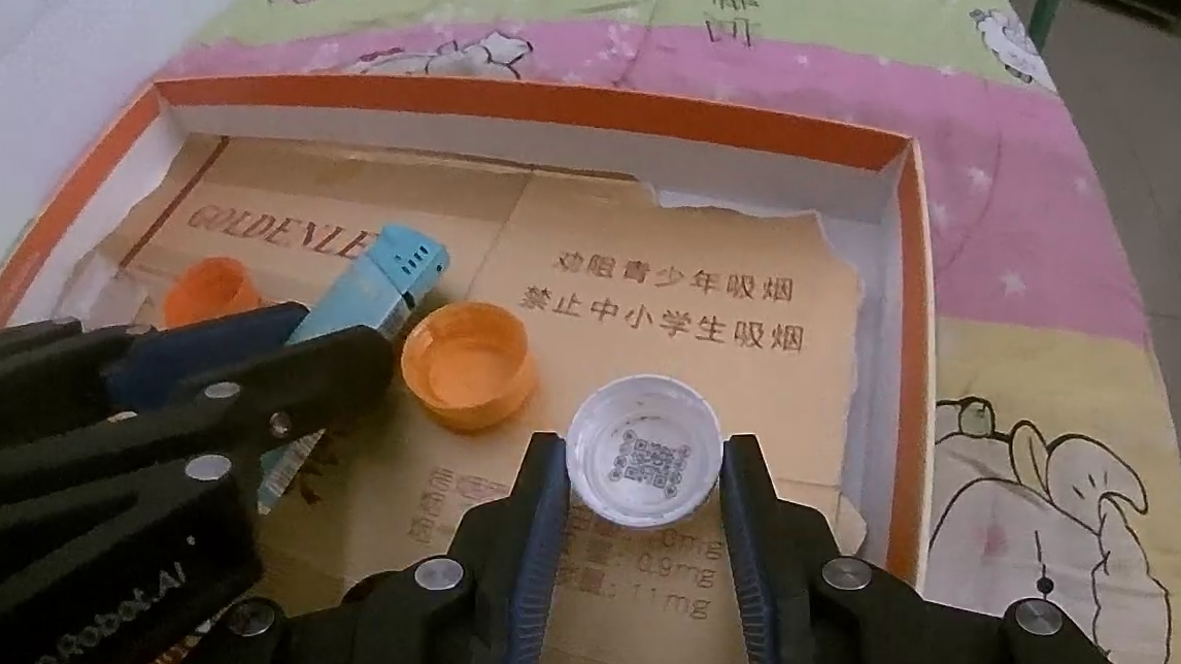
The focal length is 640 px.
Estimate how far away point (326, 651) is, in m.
0.065
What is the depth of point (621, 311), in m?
0.161
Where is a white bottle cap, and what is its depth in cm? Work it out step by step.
Location: (646, 439)
Endpoints: (644, 374), (644, 527)
Apparent size = 527 - 374 = 153 px
Actual size ~ 3.1 cm
Depth = focal length * actual size / apparent size = 640 * 3.1 / 153 = 13.0 cm
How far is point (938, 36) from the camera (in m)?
0.255
